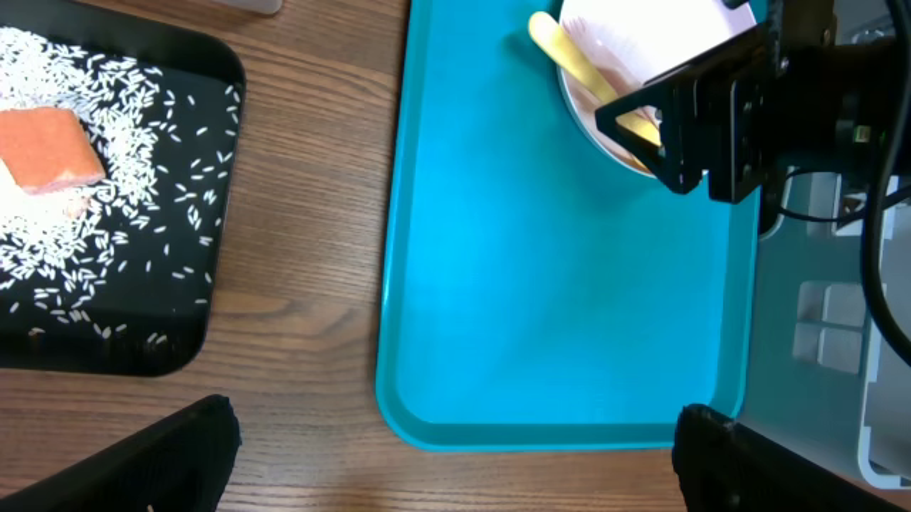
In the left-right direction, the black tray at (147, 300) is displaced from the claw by 18.4 centimeters left.
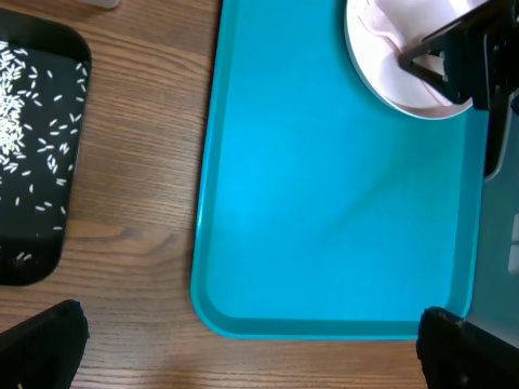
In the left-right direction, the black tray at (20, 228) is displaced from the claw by 18.2 centimeters left.
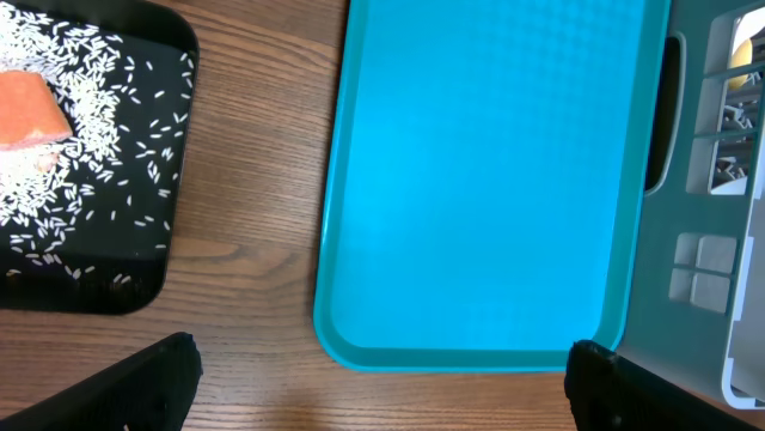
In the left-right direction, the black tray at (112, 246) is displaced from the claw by 18.2 centimeters left.
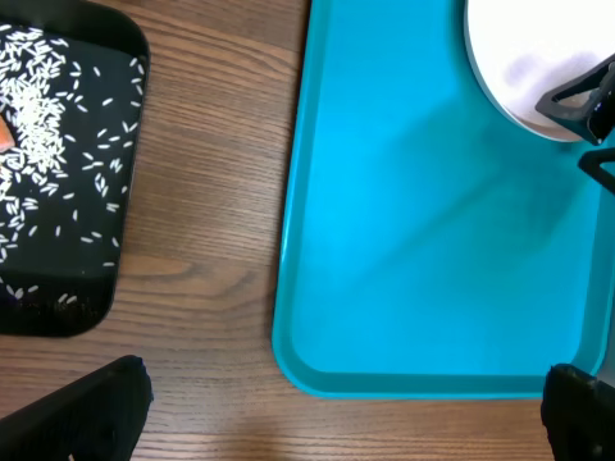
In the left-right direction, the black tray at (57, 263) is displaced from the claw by 18.3 centimeters left.
